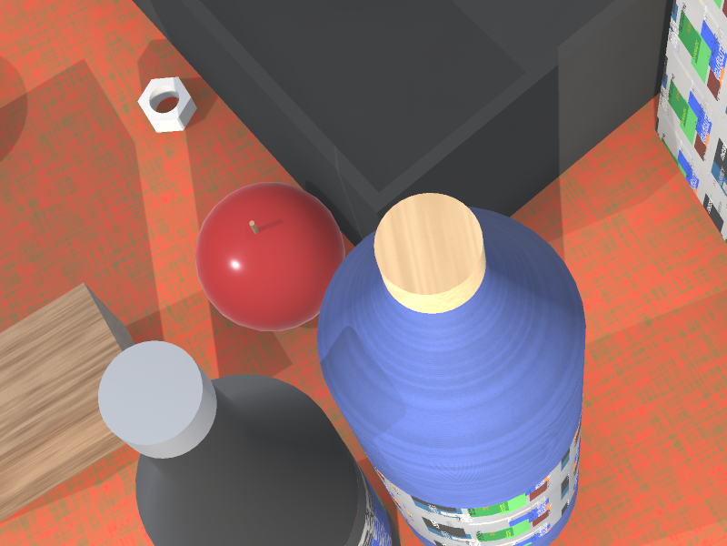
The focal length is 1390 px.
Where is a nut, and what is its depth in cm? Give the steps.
Position in the image: (161, 93)
Opposite edges: (152, 79), (183, 129)
Size in pixels = sqrt((183 - 152)**2 + (129 - 79)**2) = 59 px
Actual size ~ 3.2 cm
Distance = focal length * actual size / size in pixels = 1390 * 3.2 / 59 = 75.4 cm
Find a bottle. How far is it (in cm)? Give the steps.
Position in the image: (461, 371)
Opposite edges: (322, 369), (583, 369)
Size in pixels = 583 - 322 = 261 px
Actual size ~ 8.4 cm
Distance = focal length * actual size / size in pixels = 1390 * 8.4 / 261 = 44.7 cm
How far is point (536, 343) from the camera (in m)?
0.42
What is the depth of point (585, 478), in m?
0.67
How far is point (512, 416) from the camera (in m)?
0.43
